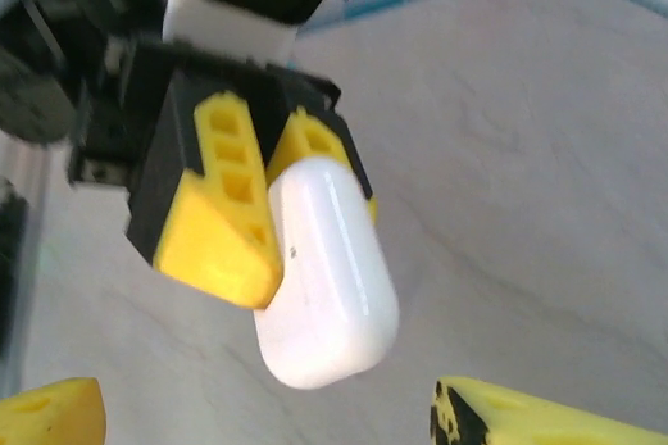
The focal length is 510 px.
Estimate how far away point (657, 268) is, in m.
0.35
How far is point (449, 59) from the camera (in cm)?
57.0
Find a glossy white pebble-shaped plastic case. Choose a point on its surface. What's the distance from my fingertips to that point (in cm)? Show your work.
Where the fingertips would meet: pixel (267, 404), depth ≈ 9.3 cm
Glossy white pebble-shaped plastic case: pixel (326, 328), depth ≈ 11.9 cm
Forward = object depth - fingertip depth = 11.9 - 9.3 = 2.6 cm
Right of the fingertips ≈ 1.4 cm
Down from the fingertips ≈ -0.8 cm
Straight-line distance = sqrt(forward^2 + right^2 + down^2) = sqrt(2.6^2 + 1.4^2 + (-0.8)^2) = 3.1 cm
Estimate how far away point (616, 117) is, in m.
0.46
